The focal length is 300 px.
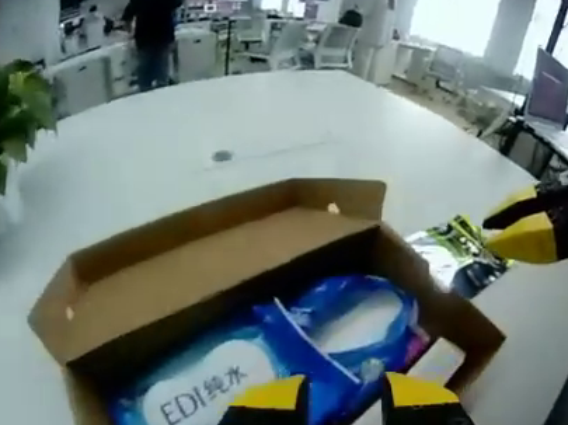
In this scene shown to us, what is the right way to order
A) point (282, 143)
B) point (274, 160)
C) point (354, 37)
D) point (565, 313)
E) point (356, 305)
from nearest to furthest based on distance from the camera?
point (356, 305), point (565, 313), point (274, 160), point (282, 143), point (354, 37)

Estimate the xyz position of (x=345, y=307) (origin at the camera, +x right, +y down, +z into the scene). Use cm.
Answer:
(5.0, 7.9, 23.2)

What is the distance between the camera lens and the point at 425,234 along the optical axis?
1.241 ft

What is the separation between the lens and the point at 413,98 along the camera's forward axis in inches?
143.38

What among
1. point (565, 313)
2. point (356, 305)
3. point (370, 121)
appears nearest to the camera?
point (356, 305)

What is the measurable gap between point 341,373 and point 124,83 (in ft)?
10.891

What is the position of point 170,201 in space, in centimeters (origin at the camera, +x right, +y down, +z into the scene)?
(-17.1, -2.0, 42.0)

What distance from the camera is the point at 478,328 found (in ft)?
0.586

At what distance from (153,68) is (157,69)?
0.162ft

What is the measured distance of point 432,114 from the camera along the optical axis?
0.824 meters

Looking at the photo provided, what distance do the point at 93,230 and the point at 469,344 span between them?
47.5 cm

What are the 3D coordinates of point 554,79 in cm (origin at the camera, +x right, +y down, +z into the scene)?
(82.0, -47.9, 57.8)

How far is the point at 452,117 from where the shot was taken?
3.234 meters

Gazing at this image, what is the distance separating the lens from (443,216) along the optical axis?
16.32 inches

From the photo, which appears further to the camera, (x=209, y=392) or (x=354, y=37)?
(x=354, y=37)

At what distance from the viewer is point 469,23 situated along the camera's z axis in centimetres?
348.8

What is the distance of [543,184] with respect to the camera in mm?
150

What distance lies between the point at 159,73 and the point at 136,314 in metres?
2.847

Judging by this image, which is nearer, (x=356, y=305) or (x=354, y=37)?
(x=356, y=305)

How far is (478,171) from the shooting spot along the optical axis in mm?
549

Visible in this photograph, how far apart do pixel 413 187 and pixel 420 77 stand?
14.978 feet

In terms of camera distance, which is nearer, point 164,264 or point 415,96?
point 164,264

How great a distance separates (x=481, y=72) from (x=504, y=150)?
148.59 inches
